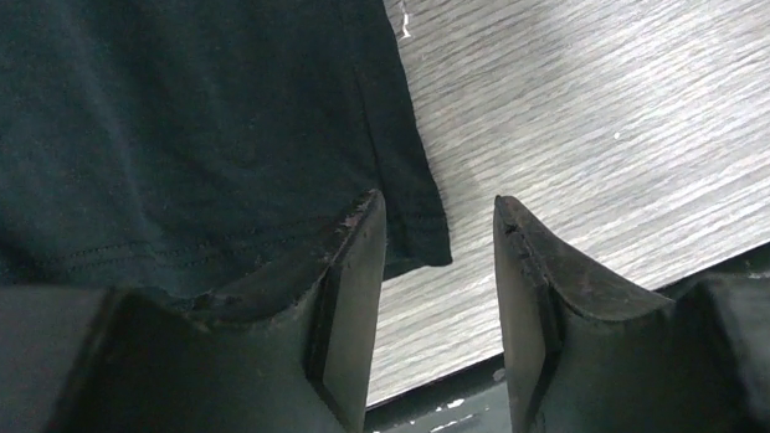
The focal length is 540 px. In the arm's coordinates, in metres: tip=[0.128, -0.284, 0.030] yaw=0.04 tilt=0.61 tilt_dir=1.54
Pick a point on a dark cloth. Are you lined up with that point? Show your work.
Dark cloth: at (165, 108)
Spot straight below the gripper: (434, 185)
Error right in the picture ≈ -0.078 m
Error up in the picture ≈ 0.025 m
Picture right, in the arm's axes = (cos(yaw), sin(yaw)) = (cos(0.04), sin(0.04)) = (0.999, 0.040)
Picture up, in the arm's axes = (-sin(yaw), cos(yaw)) = (-0.040, 0.999)
Move = error right × picture right + error up × picture up = -0.078 × (0.999, 0.040) + 0.025 × (-0.040, 0.999) = (-0.079, 0.022) m
Goal = tip + move = (0.128, -0.284) + (-0.079, 0.022) = (0.049, -0.262) m
Distance to move = √((-0.079)² + 0.022²) = 0.082 m
Lined up (within 0.02 m)? 0.082 ≥ 0.02, so no
